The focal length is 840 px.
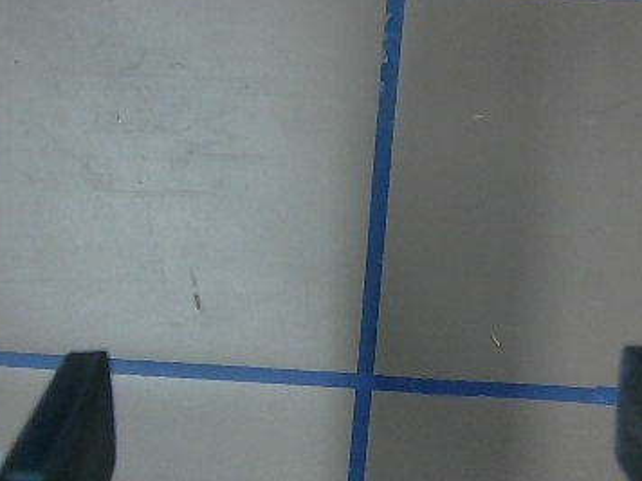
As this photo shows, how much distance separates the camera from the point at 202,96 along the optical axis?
18.25 inches

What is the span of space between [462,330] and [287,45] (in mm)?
195

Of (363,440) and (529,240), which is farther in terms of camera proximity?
(363,440)

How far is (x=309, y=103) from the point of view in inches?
18.30

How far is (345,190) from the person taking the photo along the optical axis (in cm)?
47.9

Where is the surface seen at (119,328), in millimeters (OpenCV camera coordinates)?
(-119, 52, 506)

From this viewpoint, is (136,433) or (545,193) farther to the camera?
(136,433)

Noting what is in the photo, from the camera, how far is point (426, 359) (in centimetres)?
51.0

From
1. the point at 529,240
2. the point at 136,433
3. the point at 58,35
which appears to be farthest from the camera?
the point at 136,433

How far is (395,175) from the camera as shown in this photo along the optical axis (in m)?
0.477

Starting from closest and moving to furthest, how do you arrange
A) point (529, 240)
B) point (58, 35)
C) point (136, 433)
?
point (58, 35)
point (529, 240)
point (136, 433)

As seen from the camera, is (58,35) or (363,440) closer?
(58,35)

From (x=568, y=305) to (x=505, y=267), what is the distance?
44 mm

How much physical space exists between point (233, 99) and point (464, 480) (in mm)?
271

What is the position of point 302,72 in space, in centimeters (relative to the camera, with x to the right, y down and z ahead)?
(-1.0, -9.2, 45.9)

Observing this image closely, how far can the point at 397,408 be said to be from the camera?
1.705 feet

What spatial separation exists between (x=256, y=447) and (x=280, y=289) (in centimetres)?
10.4

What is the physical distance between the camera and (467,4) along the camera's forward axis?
44.8cm

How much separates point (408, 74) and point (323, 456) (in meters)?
0.238

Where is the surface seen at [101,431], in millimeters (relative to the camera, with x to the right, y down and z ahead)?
(-36, 31, 140)

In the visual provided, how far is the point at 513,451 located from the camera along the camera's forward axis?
528 mm

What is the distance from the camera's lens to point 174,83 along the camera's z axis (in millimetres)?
462

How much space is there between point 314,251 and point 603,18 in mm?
204
